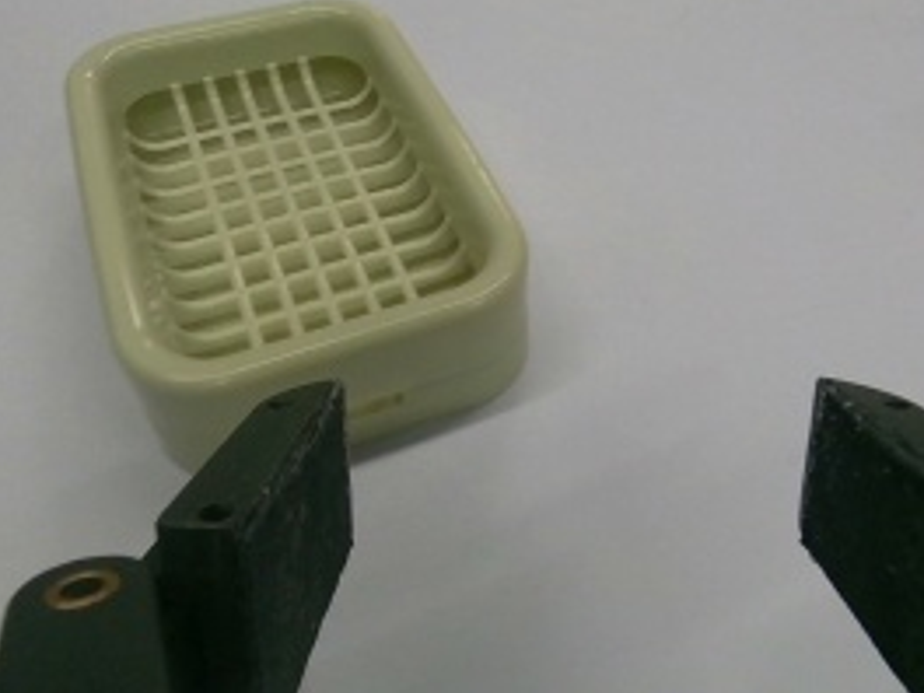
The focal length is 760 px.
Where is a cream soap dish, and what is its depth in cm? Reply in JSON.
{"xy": [295, 232], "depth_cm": 18.3}
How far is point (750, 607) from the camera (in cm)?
14.9
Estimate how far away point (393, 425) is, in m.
0.17
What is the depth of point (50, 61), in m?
0.24
